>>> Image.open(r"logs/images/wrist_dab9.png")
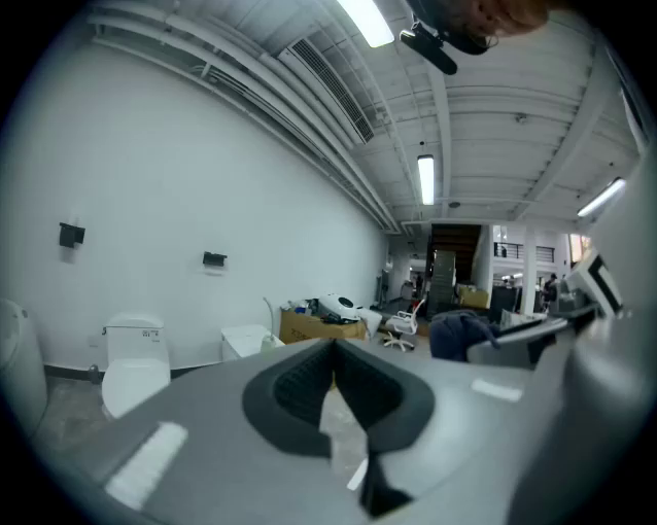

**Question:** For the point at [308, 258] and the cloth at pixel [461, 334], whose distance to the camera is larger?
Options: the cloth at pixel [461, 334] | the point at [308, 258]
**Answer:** the point at [308, 258]

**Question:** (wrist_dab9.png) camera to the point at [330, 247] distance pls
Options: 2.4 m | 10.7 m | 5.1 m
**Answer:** 2.4 m

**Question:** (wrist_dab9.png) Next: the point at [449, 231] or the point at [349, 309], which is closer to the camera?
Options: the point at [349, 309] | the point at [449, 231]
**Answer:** the point at [349, 309]

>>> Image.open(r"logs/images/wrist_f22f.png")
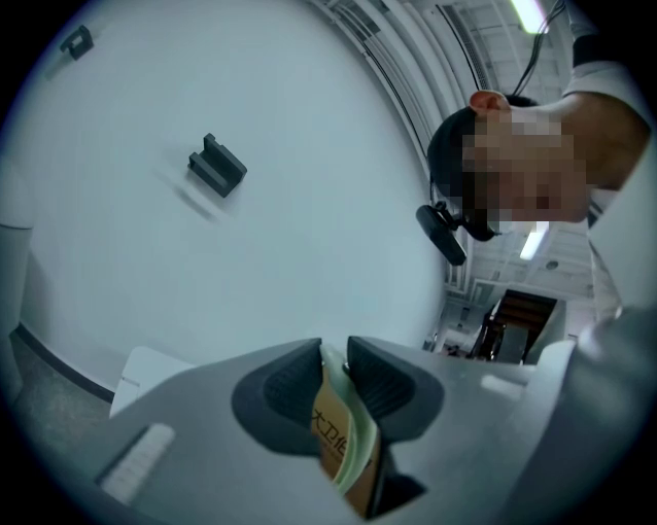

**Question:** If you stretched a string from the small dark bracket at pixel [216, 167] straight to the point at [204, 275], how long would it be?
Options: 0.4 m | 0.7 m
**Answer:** 0.4 m

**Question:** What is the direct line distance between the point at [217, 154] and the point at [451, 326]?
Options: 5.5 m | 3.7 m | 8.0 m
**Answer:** 5.5 m

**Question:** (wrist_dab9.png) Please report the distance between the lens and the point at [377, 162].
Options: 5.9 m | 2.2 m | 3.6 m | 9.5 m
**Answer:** 2.2 m

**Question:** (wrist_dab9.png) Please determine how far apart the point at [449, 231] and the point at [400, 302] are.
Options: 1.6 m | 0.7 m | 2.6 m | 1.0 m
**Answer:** 2.6 m

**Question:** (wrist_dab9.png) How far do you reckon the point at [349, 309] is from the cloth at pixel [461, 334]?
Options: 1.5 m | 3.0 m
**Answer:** 1.5 m

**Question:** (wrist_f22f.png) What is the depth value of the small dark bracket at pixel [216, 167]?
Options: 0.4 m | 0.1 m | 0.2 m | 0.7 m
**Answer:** 0.4 m

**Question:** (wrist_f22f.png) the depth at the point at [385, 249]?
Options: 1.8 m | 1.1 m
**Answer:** 1.1 m

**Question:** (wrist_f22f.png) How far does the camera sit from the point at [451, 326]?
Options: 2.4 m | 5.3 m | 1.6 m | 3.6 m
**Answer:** 3.6 m

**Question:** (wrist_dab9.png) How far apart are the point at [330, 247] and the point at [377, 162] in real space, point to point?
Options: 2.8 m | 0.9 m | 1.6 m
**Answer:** 1.6 m

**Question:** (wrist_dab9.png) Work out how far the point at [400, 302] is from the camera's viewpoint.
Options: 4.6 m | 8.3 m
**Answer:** 4.6 m

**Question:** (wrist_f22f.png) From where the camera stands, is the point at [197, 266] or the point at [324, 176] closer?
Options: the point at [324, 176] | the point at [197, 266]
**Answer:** the point at [197, 266]

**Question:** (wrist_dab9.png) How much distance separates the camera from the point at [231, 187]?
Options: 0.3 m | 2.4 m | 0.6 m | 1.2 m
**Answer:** 1.2 m

